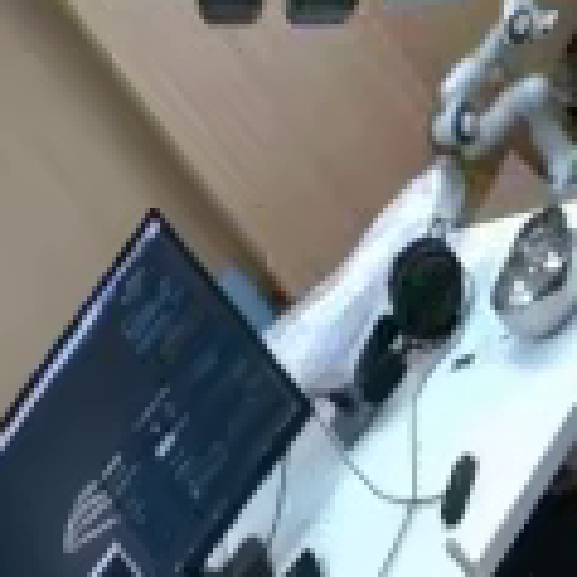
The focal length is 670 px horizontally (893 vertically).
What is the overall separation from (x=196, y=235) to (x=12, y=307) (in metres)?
0.786

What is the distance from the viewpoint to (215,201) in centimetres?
262.7

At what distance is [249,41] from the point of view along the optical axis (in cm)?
267.9

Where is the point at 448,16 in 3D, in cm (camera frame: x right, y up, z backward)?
(68.9, 89.6, -301.8)

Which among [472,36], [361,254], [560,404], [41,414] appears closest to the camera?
[560,404]

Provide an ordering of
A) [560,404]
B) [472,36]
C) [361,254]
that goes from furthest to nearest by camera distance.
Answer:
[472,36] → [361,254] → [560,404]

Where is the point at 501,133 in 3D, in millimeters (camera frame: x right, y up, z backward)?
(806, 449, -2675)

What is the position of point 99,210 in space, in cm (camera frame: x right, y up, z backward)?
(-78.0, 24.1, -266.5)

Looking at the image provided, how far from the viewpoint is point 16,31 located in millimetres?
2607

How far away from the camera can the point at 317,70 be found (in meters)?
2.752

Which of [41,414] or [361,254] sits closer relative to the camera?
[41,414]

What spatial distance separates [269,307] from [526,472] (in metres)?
2.039

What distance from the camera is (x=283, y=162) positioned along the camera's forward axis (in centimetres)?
267.8

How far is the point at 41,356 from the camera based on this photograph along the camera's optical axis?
257.8 centimetres

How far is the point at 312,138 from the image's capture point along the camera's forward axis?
107.09 inches

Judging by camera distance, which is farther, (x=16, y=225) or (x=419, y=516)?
(x=16, y=225)

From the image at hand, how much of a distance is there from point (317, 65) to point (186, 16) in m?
0.553

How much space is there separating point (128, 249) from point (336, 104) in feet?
6.284

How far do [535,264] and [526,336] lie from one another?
6.8 centimetres

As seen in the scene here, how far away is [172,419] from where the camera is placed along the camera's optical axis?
37.81 inches

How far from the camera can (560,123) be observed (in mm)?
2782

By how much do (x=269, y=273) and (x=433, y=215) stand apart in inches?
63.32

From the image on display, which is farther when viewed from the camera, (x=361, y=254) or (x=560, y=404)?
(x=361, y=254)
